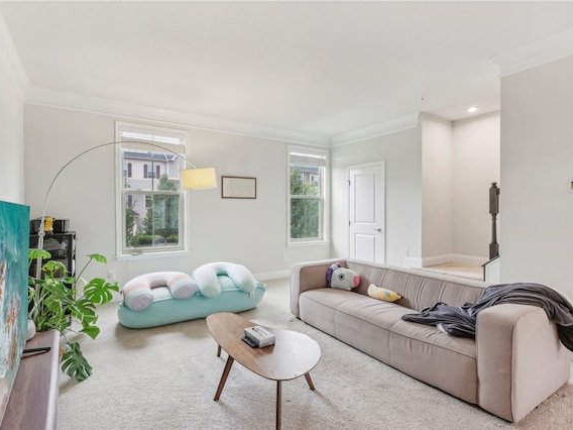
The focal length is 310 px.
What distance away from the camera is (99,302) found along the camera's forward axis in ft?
7.90

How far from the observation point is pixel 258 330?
2.08 metres

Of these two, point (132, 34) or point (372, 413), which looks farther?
point (132, 34)

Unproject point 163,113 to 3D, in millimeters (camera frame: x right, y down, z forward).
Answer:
(-1691, -1398, 4309)

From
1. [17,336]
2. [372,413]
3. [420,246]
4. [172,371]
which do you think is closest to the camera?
[17,336]

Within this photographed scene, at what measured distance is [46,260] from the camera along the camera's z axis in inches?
126

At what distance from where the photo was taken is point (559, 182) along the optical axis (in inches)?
102

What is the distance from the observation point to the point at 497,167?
15.7 feet

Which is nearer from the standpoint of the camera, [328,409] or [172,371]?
[328,409]

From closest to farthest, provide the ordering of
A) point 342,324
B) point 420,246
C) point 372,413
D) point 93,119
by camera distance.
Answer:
1. point 372,413
2. point 342,324
3. point 93,119
4. point 420,246

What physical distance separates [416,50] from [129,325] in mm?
3699

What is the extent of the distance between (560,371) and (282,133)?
15.0 feet

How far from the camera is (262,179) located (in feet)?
17.4

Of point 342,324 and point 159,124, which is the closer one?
point 342,324

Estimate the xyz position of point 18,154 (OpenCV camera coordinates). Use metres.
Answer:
(-2.75, -0.62, 3.19)

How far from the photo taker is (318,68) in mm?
3047

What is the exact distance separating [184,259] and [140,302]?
1.51 meters

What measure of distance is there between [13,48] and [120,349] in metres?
2.70

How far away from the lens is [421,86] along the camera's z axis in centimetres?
356

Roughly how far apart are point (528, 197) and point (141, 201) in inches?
172

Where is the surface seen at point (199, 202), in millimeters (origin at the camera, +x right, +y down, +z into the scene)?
(-1294, -188, 4636)

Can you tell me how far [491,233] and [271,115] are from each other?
3.58m

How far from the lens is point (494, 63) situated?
9.58ft
